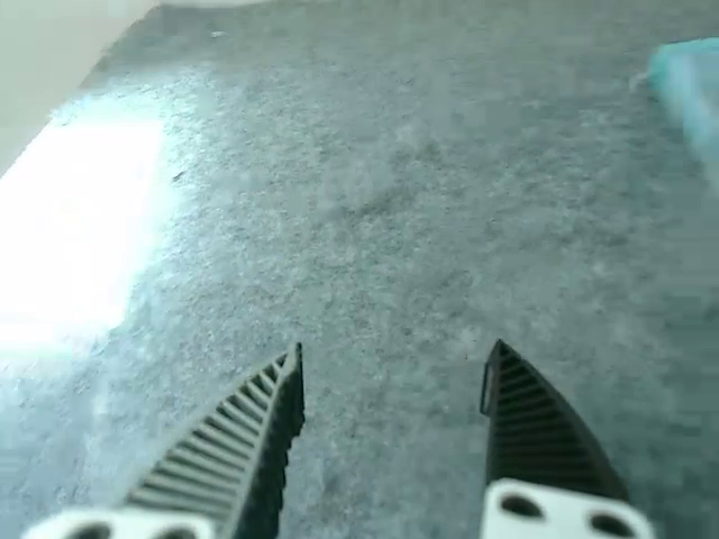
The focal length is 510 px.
The photo places the spot at pixel (620, 435) at a depth of 17.8 cm.
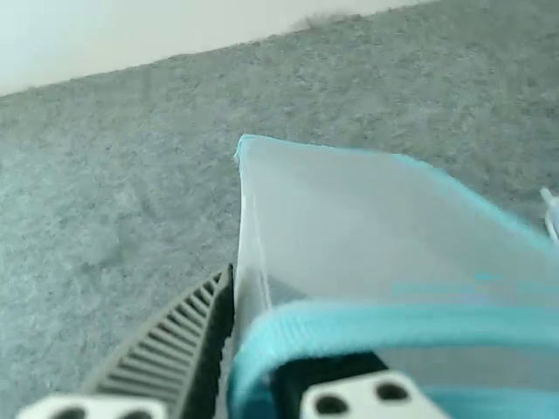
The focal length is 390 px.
The photo places the spot at pixel (403, 400) at a depth of 7.2 cm.
